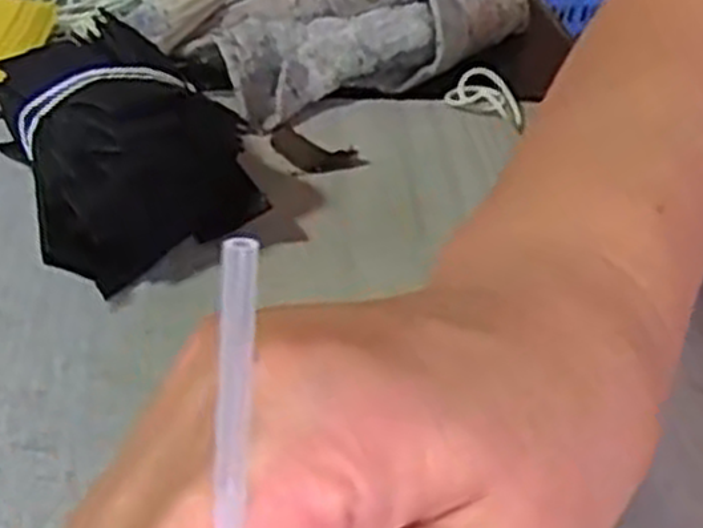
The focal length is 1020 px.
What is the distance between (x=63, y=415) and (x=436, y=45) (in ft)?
0.727

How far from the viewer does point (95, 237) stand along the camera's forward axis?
0.961ft

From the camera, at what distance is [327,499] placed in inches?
5.80

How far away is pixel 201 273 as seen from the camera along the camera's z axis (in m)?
0.315

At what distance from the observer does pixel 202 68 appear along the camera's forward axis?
1.357ft

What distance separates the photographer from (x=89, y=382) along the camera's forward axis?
0.274 meters

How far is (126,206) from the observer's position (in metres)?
0.294

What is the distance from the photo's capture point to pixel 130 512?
160 millimetres

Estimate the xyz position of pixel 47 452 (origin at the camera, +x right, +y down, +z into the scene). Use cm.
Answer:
(-7.7, 4.8, 25.5)

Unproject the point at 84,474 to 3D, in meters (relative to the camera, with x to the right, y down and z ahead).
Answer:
(-0.067, 0.053, 0.251)

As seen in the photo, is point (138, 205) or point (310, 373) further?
point (138, 205)

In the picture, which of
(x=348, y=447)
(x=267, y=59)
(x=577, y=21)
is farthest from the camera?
(x=577, y=21)

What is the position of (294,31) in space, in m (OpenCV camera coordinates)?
(-0.022, -0.091, 0.399)

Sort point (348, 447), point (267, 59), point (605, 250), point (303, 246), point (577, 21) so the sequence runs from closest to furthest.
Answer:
point (348, 447) → point (605, 250) → point (303, 246) → point (267, 59) → point (577, 21)

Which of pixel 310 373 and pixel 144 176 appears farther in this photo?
pixel 144 176

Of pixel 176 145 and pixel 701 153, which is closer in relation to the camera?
pixel 701 153

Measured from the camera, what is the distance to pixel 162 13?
1.348 feet

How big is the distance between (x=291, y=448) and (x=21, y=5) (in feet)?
1.075

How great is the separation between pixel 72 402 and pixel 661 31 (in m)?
0.191

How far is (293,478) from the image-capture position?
0.477 feet

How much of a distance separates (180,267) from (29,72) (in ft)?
0.274

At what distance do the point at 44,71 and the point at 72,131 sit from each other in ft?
0.128
